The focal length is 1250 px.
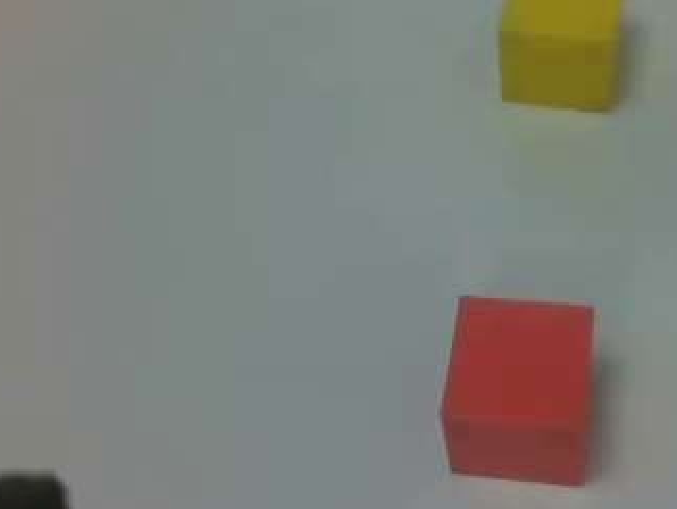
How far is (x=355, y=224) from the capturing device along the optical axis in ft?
1.450

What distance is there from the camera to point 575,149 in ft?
1.472

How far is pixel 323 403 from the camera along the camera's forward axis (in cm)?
40.1

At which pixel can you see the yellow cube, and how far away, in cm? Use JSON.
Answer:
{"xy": [563, 28], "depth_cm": 43.2}

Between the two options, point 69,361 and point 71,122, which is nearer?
point 69,361

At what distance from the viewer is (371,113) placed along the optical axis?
472 millimetres

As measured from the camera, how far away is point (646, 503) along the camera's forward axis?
365 millimetres

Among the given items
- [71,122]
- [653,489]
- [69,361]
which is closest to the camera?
[653,489]

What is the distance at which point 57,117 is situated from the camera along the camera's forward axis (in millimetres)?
492

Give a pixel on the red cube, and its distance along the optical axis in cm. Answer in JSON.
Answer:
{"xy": [519, 389], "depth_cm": 35.5}

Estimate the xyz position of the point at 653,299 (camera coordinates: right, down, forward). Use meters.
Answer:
(0.103, 0.015, 0.406)

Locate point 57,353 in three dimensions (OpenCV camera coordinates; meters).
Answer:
(-0.091, 0.032, 0.427)

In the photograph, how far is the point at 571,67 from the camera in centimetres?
44.1

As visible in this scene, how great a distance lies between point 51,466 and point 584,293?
0.580 feet

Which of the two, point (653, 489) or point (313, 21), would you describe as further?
point (313, 21)

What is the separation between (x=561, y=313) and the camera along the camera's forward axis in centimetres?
36.5

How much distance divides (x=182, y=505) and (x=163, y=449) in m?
0.021

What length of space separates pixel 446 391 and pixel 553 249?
0.087 meters

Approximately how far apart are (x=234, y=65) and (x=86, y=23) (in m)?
0.068
